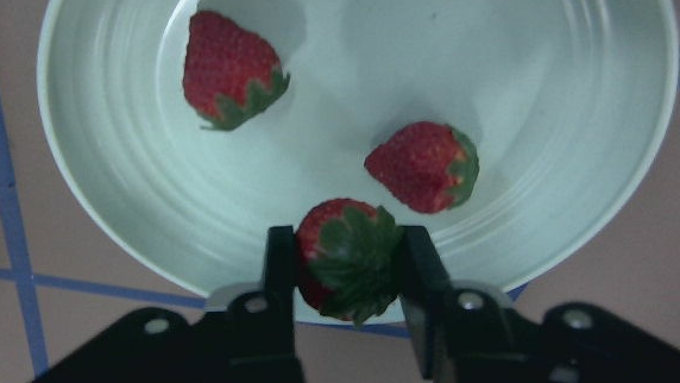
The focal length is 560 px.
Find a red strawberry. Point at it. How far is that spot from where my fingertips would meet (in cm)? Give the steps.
Where the fingertips would meet: pixel (348, 256), depth ≈ 15.9 cm
Red strawberry: pixel (234, 80), depth ≈ 16.0 cm
Forward = object depth - fingertip depth = 16.0 - 15.9 = 0.1 cm
Right of the fingertips ≈ -3.3 cm
Down from the fingertips ≈ -5.0 cm
Straight-line distance = √(forward² + right² + down²) = √(0.1² + (-3.3)² + (-5.0)²) = 6.0 cm
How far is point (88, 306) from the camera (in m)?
0.291
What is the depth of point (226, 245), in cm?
23.1
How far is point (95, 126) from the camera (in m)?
0.187
